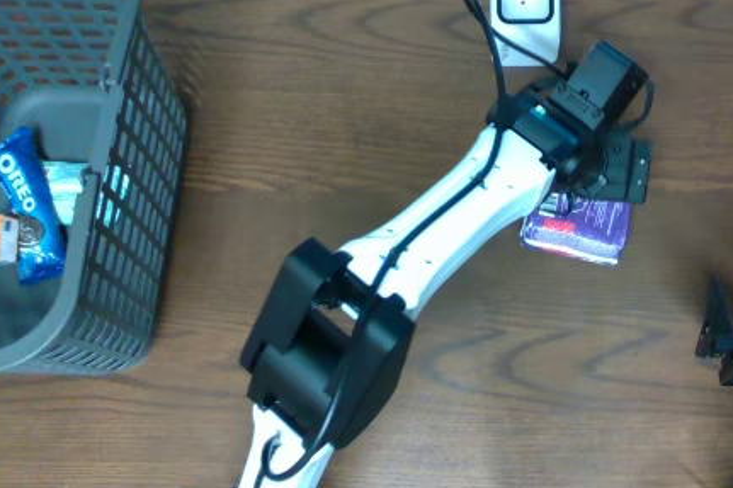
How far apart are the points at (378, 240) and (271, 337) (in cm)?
9.3
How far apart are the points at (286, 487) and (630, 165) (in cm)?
42.2
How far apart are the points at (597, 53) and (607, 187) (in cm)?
15.9
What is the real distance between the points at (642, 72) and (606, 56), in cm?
4.0
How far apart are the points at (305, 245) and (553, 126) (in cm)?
21.7
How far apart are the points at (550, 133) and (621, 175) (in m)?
0.185
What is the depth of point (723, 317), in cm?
72.0
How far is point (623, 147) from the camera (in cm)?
75.3
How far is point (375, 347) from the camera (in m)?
0.465
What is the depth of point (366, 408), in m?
0.508
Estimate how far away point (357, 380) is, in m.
0.478
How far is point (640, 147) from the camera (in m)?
0.773
